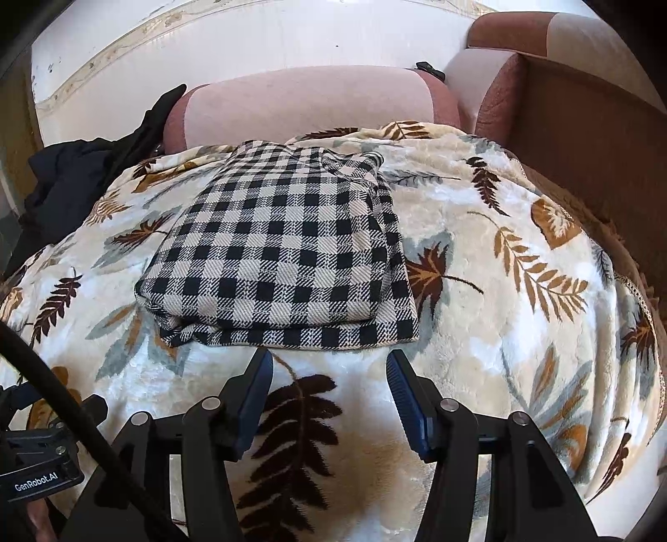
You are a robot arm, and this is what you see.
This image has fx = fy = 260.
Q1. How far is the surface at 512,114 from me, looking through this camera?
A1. 0.467 m

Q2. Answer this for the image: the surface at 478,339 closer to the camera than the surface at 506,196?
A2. yes

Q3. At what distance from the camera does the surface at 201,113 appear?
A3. 0.482 m

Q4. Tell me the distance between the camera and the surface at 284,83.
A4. 0.481 m

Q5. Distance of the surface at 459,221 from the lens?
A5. 0.265 m

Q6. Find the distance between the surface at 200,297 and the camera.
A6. 0.160 m

